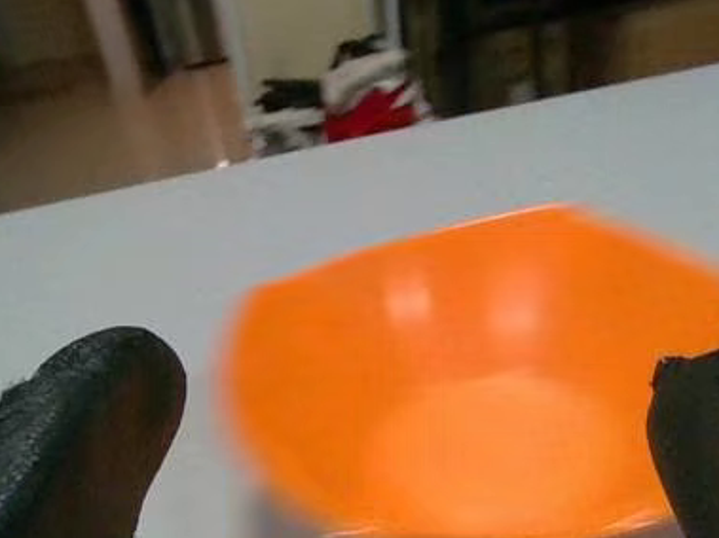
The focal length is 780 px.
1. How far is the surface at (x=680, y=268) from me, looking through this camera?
286 millimeters
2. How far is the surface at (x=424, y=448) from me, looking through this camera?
277 millimeters
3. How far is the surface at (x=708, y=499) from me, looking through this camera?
84 millimeters
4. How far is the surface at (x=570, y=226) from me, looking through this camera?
312 millimeters
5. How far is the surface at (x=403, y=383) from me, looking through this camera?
298 millimeters
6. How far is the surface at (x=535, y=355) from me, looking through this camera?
301 millimeters
